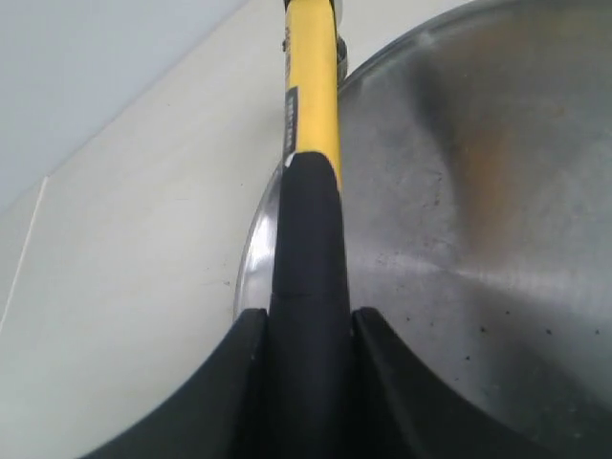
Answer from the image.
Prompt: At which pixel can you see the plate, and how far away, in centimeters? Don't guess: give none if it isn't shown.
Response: (x=469, y=240), 17.1 cm

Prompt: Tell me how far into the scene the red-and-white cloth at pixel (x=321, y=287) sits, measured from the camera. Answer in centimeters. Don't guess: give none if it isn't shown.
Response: none

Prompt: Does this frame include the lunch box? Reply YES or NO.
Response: NO

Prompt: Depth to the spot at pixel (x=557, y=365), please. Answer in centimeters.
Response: 13.7

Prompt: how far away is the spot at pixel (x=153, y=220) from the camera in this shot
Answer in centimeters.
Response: 38.0

